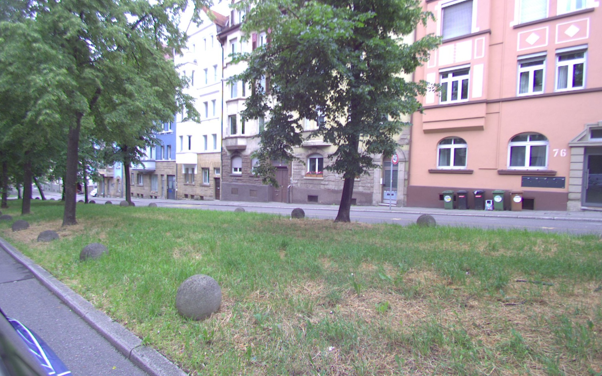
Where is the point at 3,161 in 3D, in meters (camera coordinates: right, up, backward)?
(-21.46, 1.88, -22.66)

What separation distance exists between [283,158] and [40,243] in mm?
6637

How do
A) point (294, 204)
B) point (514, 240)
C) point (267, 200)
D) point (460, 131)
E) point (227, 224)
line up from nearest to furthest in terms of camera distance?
point (514, 240) < point (227, 224) < point (460, 131) < point (294, 204) < point (267, 200)

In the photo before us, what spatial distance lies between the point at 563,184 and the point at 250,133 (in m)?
20.8

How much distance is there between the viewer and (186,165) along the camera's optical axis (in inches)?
1346

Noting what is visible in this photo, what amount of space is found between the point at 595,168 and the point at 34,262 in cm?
1892

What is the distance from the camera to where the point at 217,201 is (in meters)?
30.8

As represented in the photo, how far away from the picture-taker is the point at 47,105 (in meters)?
6.93

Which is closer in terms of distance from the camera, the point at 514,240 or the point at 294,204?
the point at 514,240

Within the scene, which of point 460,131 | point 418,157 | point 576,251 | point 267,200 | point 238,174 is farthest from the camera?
point 238,174

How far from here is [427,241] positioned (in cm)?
629

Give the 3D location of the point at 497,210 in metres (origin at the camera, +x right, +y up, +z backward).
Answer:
(8.98, -1.01, -14.93)

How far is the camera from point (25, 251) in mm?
7280

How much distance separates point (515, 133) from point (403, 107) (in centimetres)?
1076

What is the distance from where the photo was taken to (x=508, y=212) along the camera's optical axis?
14330mm

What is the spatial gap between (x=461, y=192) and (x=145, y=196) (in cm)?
3751

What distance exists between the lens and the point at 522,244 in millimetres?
5565

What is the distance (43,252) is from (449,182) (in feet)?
54.8

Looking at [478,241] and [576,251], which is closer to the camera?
[576,251]

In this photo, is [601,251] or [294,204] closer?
[601,251]

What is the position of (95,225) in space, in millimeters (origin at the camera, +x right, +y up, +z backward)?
(-7094, -1246, -10912)

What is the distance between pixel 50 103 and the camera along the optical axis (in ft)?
22.8

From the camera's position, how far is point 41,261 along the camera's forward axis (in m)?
6.22
